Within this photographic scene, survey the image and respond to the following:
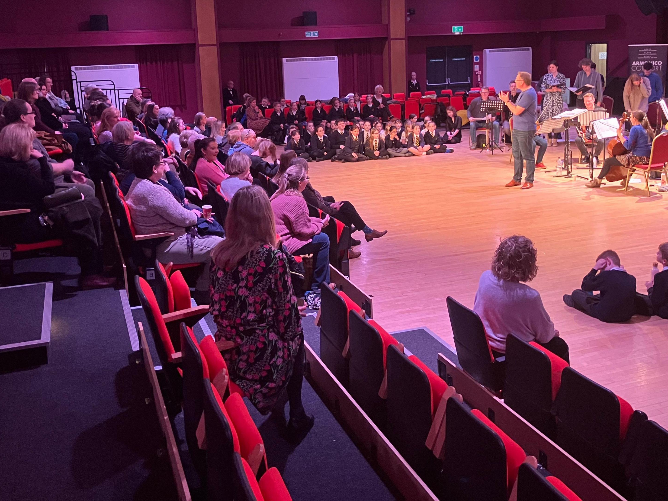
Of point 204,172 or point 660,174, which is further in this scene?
point 660,174

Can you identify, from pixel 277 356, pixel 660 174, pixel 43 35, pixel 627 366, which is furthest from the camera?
pixel 43 35

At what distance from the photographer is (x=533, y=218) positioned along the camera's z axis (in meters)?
7.83

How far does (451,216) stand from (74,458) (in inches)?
238

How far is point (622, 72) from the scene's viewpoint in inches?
687

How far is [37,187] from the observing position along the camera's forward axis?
14.5 ft

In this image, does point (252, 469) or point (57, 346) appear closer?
point (252, 469)

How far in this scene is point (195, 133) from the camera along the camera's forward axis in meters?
7.90

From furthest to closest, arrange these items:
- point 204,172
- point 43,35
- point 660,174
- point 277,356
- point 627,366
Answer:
point 43,35
point 660,174
point 204,172
point 627,366
point 277,356

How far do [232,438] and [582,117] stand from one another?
9813 mm

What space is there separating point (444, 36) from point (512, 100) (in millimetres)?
5372

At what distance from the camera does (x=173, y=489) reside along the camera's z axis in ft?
8.18

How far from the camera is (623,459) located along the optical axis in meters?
2.69

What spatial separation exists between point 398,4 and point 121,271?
1504 cm

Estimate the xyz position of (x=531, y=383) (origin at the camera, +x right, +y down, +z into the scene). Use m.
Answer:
(0.90, 0.60, 3.16)

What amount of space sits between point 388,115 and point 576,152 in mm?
4975

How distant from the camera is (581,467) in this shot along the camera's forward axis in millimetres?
2590

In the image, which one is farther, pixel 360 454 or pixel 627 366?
pixel 627 366

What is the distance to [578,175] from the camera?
34.0ft

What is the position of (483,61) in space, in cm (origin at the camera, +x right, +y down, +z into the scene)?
(417, -528, 1940)

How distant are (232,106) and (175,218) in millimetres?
12400

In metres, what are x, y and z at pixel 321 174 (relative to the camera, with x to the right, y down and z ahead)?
(-0.21, -1.24, 11.43)

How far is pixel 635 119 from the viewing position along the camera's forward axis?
897 cm
